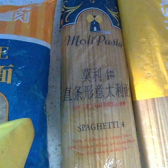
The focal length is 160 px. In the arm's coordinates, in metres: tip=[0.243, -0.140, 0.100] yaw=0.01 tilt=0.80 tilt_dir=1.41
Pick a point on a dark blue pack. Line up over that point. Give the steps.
Dark blue pack: at (94, 94)
Where the gripper would land: (96, 125)
Gap right in the image ~ -0.002 m
Gap up in the image ~ 0.029 m
Image right, in the arm's axes = (cos(yaw), sin(yaw)) = (cos(0.01), sin(0.01)) = (1.000, 0.010)
Image up, in the arm's axes = (-sin(yaw), cos(yaw)) = (-0.010, 1.000)
Move = gap right * image right + gap up * image up = -0.002 * (1.000, 0.010) + 0.029 * (-0.010, 1.000) = (-0.002, 0.029) m
Goal = tip + move = (0.243, -0.140) + (-0.002, 0.029) = (0.241, -0.111) m
Length of the move = sqrt((-0.002)**2 + 0.029**2) = 0.029 m
Already lined up (within 0.02 m)? 0.029 >= 0.02, so no
